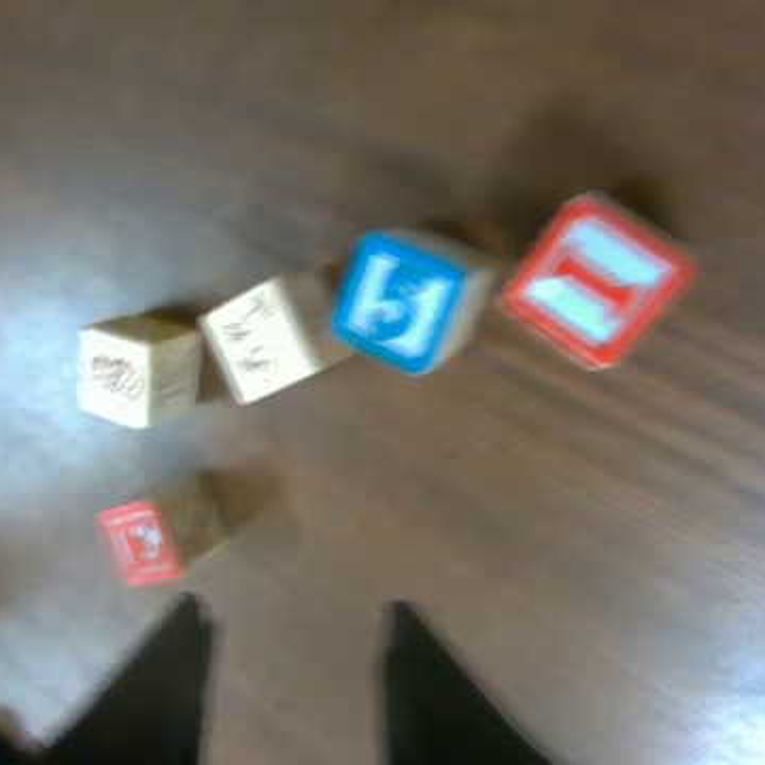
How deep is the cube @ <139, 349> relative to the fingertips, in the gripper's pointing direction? 14.1 cm
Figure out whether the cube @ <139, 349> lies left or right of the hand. left
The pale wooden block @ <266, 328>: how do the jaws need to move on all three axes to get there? 0.8 cm to the left, 0.1 cm up, 11.9 cm forward
